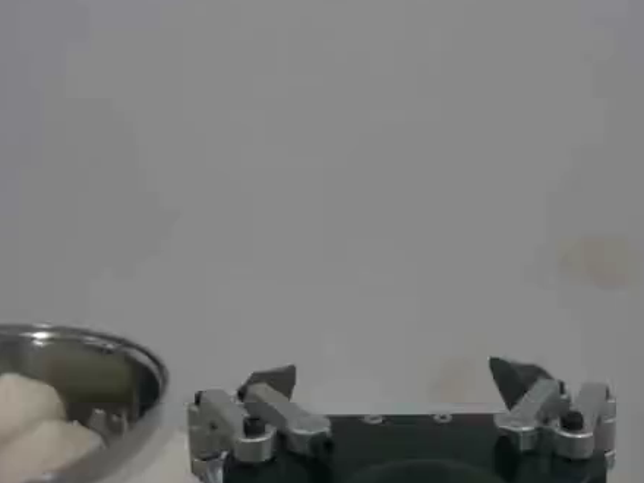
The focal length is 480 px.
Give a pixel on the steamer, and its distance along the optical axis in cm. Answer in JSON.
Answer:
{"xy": [41, 404], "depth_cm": 41.2}

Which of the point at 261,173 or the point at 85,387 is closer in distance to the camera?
the point at 85,387

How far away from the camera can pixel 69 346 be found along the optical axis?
0.46m

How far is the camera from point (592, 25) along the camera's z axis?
20.28 inches

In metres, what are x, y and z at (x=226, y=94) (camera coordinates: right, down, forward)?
(-0.121, -0.188, 0.636)

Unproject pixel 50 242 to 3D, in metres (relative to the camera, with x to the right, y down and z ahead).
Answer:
(-0.381, 0.002, 0.716)

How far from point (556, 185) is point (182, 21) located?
0.51 m

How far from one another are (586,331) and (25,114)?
79.9cm

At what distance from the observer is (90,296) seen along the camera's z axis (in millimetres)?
709

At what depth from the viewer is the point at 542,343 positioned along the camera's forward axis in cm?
55.9

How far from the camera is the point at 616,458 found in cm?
54.5

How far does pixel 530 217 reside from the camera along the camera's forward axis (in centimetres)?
55.1

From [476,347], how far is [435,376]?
6.5cm

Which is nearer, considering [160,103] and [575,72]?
[575,72]

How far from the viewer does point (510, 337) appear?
1.865 ft

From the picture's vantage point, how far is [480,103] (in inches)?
21.85

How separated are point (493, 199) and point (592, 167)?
11.8 cm

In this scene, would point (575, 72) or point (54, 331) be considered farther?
point (575, 72)
